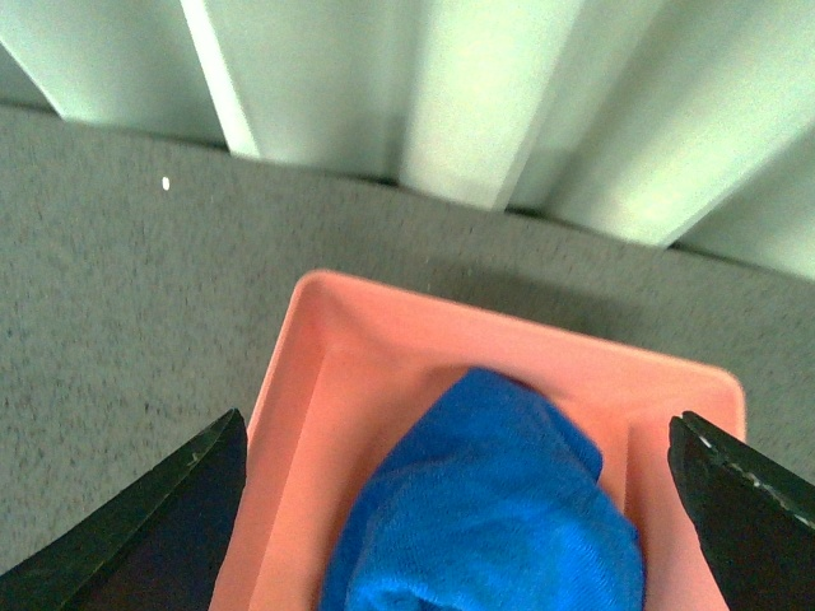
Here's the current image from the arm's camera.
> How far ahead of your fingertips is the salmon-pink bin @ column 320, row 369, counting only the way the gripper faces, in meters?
0.206 meters
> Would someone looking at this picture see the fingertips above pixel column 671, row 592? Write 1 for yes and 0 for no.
1
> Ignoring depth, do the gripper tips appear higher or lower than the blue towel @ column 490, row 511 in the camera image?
higher
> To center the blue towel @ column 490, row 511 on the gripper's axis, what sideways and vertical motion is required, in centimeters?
right 3.3 centimeters, then down 14.3 centimeters
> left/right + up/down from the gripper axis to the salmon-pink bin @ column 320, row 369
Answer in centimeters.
left 6.9 centimeters, then down 14.0 centimeters
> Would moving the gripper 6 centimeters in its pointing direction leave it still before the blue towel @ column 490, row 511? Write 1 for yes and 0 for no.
1
